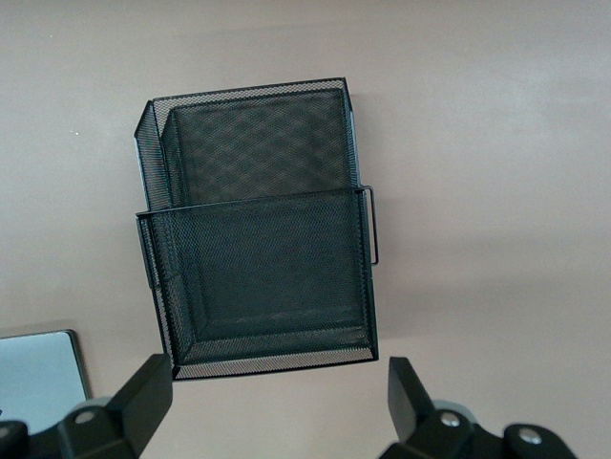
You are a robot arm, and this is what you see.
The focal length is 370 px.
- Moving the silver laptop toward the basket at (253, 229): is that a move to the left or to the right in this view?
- Right.
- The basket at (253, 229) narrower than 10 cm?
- No.
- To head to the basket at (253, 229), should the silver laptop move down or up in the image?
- Up.
